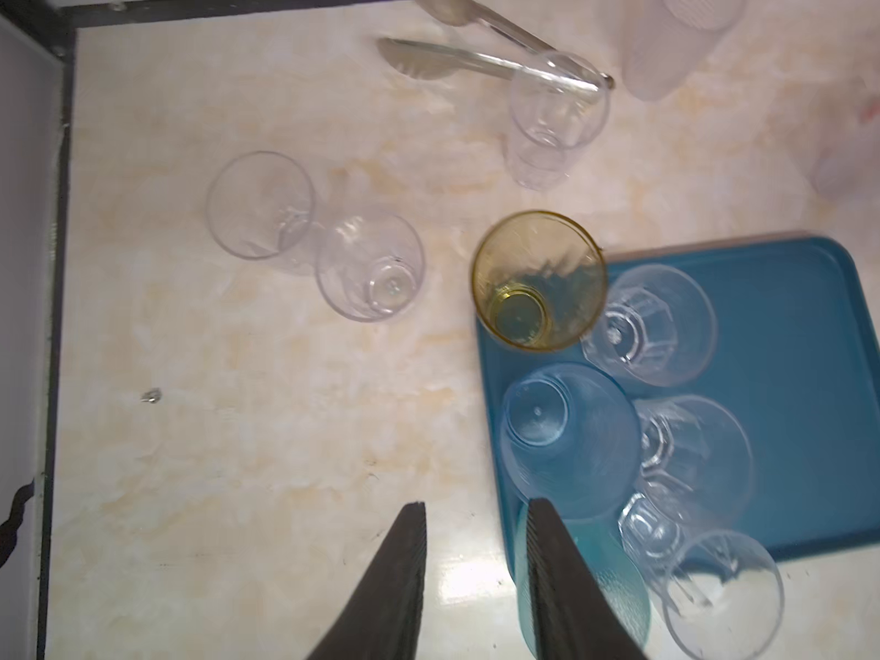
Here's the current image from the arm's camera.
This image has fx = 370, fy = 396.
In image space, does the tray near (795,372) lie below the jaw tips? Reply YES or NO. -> NO.
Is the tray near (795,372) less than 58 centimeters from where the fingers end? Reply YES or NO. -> YES.
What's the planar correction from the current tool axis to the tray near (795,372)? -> 30.9 centimeters right and 11.6 centimeters down.
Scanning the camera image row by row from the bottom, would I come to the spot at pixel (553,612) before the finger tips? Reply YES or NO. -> YES.
